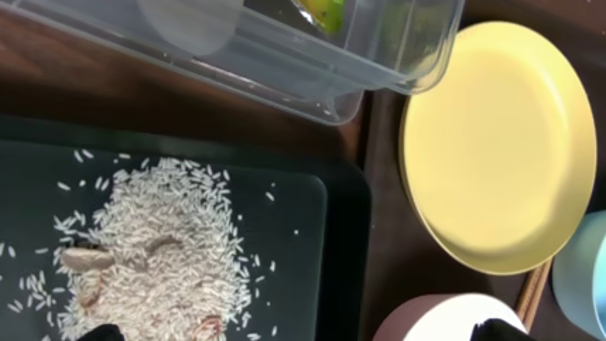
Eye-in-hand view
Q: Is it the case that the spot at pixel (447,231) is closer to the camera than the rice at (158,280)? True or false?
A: false
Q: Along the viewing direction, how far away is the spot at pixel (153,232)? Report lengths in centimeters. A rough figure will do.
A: ~26cm
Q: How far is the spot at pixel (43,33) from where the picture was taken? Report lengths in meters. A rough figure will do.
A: ~0.25m
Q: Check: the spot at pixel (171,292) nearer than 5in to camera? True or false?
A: false
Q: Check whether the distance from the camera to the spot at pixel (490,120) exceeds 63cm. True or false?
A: false
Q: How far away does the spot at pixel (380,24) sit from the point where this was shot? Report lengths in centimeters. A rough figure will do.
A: ~29cm
